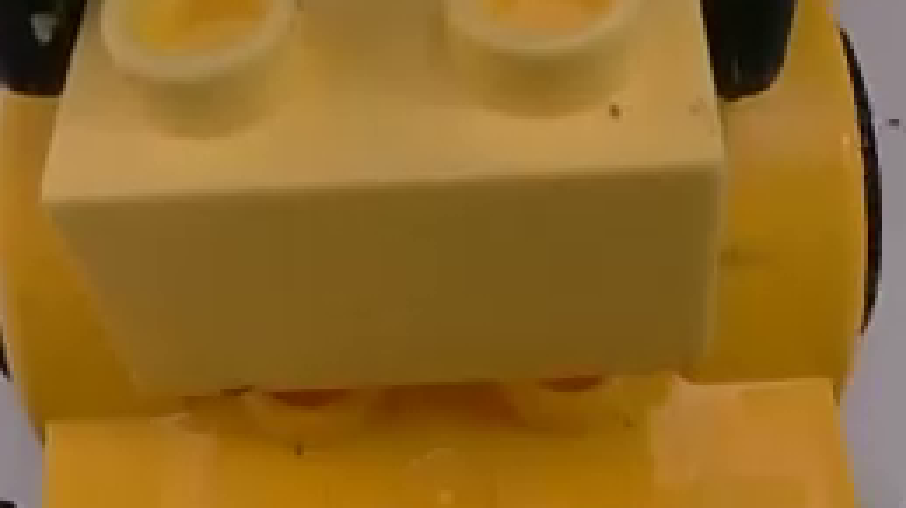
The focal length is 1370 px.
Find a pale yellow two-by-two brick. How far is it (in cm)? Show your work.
Pixel: (390, 268)
Opposite edges: (72, 79), (704, 43)
Size in pixels = sqrt((704 - 72)**2 + (79 - 43)**2) = 633 px
Physical size ~ 3.2 cm
Depth = focal length * physical size / size in pixels = 1370 * 3.2 / 633 = 6.9 cm
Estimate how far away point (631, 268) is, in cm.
7.0
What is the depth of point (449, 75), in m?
0.068
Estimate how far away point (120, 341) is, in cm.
7.3
